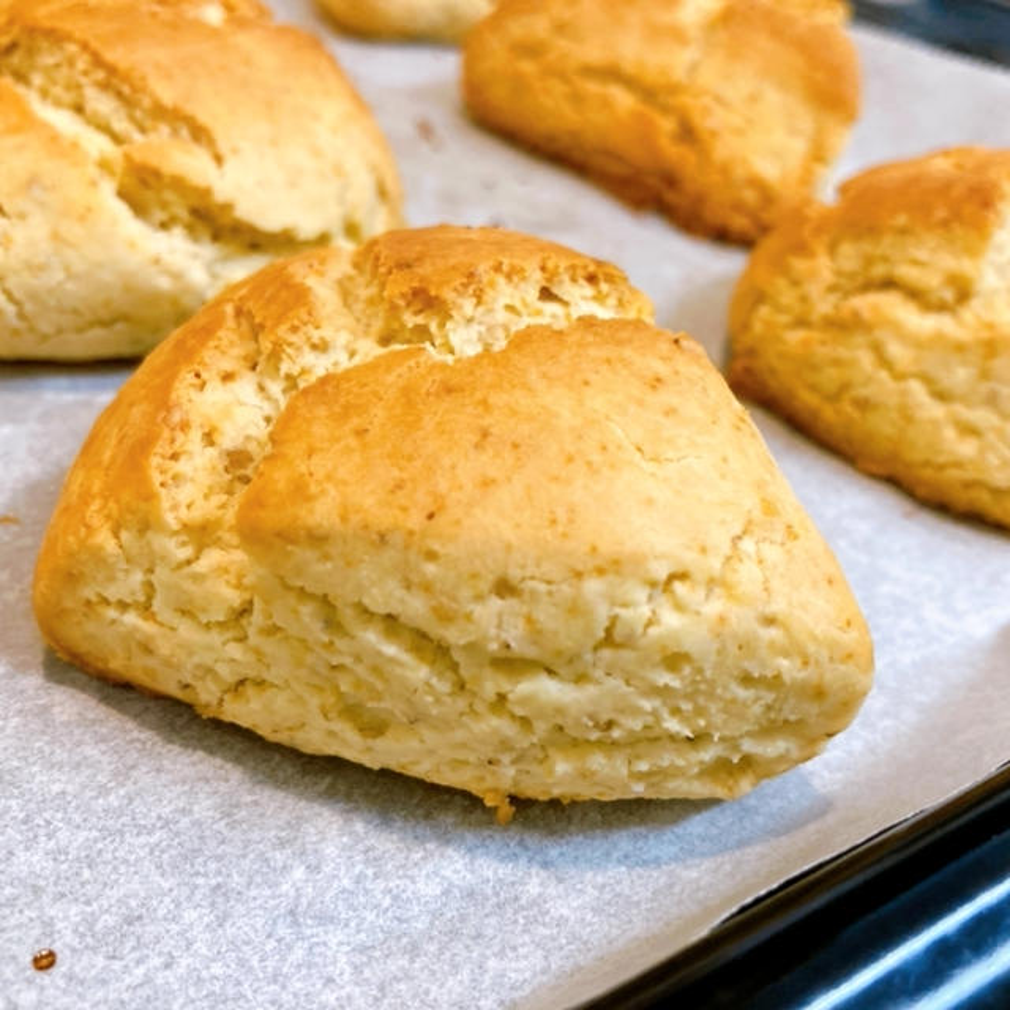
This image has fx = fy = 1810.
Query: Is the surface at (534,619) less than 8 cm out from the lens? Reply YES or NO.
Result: NO.
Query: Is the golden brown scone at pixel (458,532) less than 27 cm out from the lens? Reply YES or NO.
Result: YES.
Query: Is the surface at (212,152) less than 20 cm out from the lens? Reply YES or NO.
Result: NO.
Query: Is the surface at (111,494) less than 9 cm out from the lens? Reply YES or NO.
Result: NO.
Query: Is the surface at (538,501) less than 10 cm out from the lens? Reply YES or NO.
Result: NO.
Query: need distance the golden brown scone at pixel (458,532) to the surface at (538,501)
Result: 0.9 cm.
